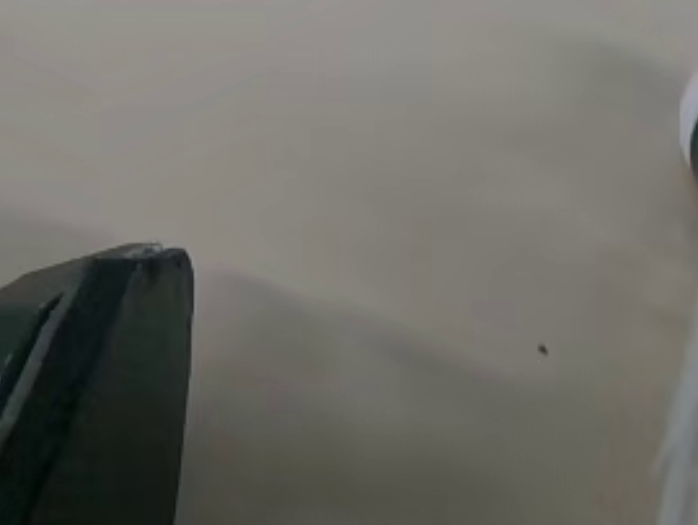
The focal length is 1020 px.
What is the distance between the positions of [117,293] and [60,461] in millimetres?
16

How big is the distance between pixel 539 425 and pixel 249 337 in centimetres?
3.2

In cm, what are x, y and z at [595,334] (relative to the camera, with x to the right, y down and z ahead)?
(2.9, 0.8, 11.7)

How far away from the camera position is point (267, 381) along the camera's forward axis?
0.106 metres

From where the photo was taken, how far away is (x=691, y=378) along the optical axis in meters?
0.109

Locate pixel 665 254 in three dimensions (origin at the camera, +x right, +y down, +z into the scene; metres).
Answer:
(0.040, -0.001, 0.126)

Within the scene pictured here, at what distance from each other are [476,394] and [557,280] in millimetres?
20

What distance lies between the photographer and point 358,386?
4.23 inches

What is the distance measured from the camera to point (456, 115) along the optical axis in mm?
127

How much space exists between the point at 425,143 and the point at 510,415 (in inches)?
1.40

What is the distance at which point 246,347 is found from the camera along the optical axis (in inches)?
4.28

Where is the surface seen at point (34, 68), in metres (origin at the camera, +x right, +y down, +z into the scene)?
(-0.037, -0.023, 0.120)

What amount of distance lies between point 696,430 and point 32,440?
0.070m

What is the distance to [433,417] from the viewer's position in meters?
0.107

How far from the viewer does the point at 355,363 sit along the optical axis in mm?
109

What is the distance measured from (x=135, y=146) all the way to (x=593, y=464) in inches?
2.40

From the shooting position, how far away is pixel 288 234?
4.61 inches

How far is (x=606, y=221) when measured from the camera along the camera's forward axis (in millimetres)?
127
